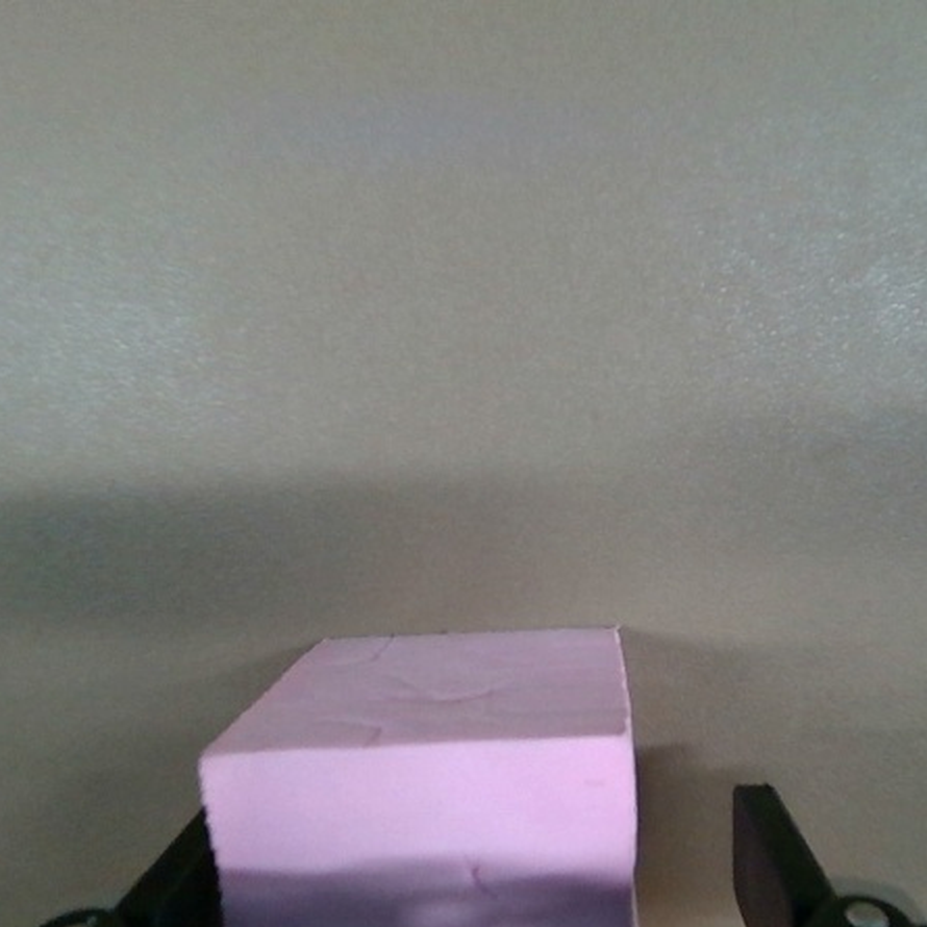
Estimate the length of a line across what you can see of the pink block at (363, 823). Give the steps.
True size ≈ 6.1 cm
Edge pixels: (211, 830), (636, 812)
Apparent size = sqrt((636 - 211)^2 + (830 - 812)^2) = 425 px
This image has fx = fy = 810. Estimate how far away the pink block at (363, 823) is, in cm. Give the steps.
Depth = focal length * true size / apparent size = 810 * 6.1 / 425 = 11.6 cm
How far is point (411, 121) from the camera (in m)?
0.16
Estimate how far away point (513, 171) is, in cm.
16.2
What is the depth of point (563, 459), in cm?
16.9
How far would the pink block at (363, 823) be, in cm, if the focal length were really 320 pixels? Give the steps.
Depth = focal length * true size / apparent size = 320 * 6.1 / 425 = 4.6 cm
